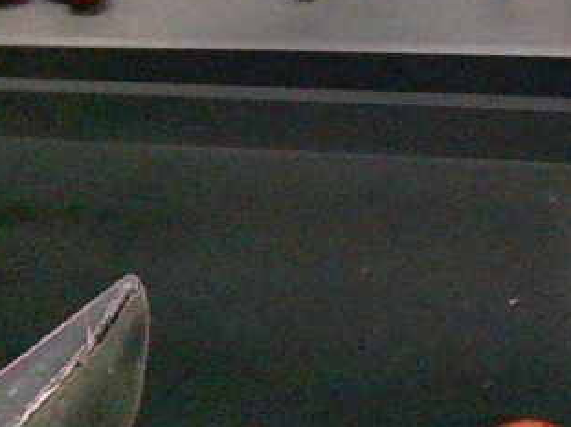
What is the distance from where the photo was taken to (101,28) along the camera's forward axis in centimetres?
114.6

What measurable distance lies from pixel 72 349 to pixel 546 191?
71.3 cm

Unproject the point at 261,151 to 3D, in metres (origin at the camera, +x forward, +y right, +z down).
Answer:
(0.841, -0.026, -0.072)

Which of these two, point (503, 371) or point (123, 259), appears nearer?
point (503, 371)

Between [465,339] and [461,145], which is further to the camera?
[461,145]

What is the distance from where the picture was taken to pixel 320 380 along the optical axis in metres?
0.590

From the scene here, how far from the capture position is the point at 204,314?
25.83 inches

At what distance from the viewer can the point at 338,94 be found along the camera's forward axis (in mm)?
801

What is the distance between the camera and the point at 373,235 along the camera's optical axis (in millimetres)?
711

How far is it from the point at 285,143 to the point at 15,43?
0.406 meters

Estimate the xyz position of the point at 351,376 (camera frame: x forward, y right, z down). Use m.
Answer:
(0.587, 0.053, 0.128)

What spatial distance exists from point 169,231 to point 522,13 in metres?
0.654

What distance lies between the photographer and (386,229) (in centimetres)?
71.6

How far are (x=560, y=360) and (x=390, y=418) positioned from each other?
0.147 metres

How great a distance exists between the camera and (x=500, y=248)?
679 mm

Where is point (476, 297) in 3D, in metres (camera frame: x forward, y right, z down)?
(0.636, 0.168, 0.074)

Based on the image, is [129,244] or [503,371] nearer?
[503,371]

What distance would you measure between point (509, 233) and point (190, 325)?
1.010 feet

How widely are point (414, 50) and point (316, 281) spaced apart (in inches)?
13.45

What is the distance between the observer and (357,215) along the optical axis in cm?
73.7

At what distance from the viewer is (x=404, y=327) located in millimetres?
620
